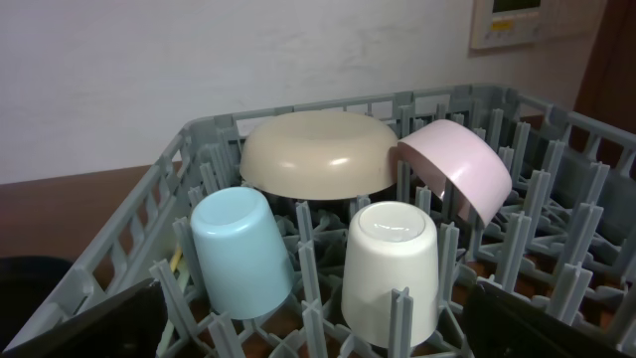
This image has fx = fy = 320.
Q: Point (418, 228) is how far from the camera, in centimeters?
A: 20.4 centimeters
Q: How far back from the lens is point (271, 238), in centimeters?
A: 23.9 centimeters
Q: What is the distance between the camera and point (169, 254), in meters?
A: 0.342 meters
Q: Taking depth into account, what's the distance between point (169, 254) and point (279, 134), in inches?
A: 6.9 inches
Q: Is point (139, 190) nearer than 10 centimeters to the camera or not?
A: nope
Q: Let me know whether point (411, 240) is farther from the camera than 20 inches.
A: nope
